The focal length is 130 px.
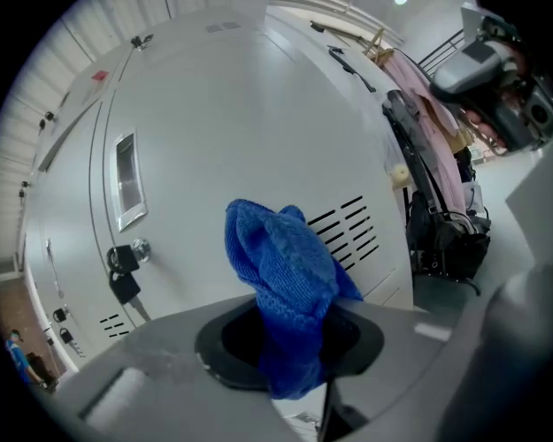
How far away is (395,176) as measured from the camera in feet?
1.389

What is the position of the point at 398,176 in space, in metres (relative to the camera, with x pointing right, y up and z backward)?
(0.495, 0.186, -0.412)

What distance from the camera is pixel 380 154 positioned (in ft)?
1.415

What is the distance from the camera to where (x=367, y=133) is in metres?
0.431

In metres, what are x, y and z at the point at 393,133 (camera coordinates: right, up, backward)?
(0.481, 0.368, -0.386)

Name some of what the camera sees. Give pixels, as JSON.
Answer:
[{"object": "cloth", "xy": [283, 269]}, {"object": "pink garment", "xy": [429, 127]}, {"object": "recessed handle", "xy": [125, 180]}, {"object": "small red sticker", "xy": [98, 76]}, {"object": "door", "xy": [226, 110]}, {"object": "black bag", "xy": [447, 246]}]

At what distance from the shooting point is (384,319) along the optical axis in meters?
0.046

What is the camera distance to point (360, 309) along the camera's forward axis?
61 mm

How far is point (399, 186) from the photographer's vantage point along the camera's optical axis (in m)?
0.439

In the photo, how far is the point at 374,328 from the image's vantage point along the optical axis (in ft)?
0.140

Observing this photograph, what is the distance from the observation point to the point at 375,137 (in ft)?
1.376
